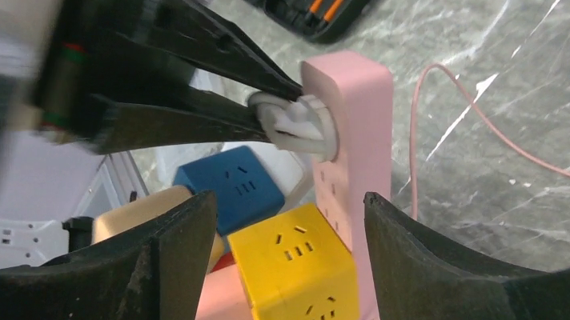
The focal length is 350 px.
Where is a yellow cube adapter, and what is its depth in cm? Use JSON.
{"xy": [295, 262], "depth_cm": 19.0}
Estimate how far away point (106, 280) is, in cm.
6.6
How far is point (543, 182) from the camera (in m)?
0.272
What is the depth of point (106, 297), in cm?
6.6
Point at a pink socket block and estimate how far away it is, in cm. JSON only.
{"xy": [347, 80], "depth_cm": 14.1}
